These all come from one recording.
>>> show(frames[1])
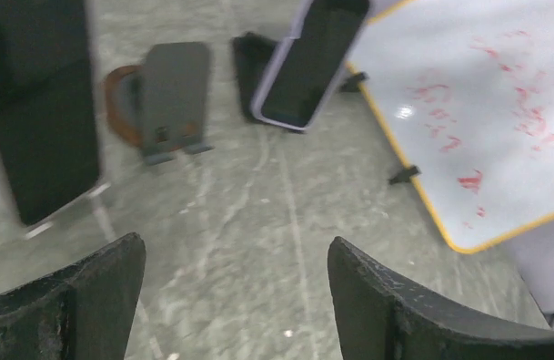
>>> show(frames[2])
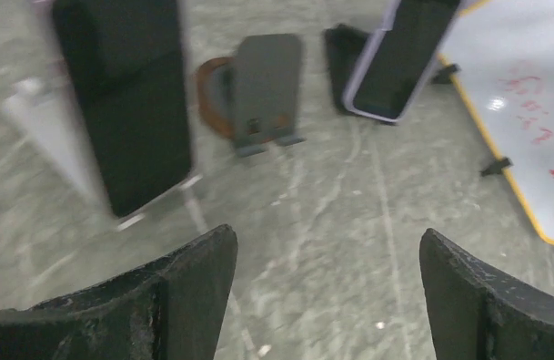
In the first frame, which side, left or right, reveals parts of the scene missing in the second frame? right
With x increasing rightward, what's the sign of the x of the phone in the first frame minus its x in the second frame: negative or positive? negative
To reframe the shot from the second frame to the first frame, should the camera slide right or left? right
